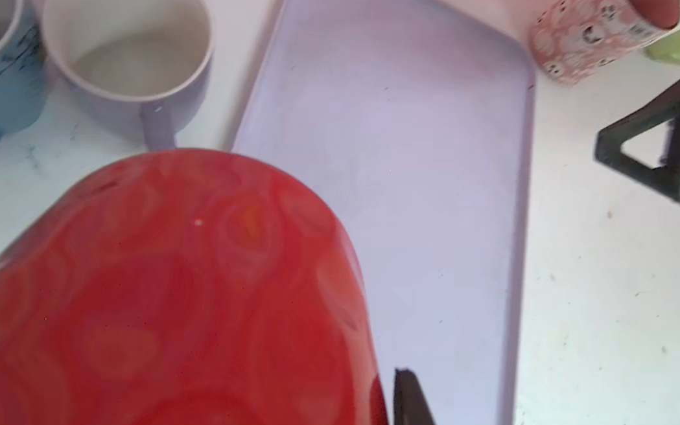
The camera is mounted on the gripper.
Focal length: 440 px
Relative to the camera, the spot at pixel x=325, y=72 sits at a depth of 37 centimetres.
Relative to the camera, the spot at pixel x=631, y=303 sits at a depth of 44 centimetres.
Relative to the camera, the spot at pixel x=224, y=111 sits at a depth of 34 centimetres.
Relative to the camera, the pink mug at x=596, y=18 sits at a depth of 38 centimetres.
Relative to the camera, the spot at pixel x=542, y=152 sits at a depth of 44 centimetres.
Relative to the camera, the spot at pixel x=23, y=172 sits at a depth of 29 centimetres.
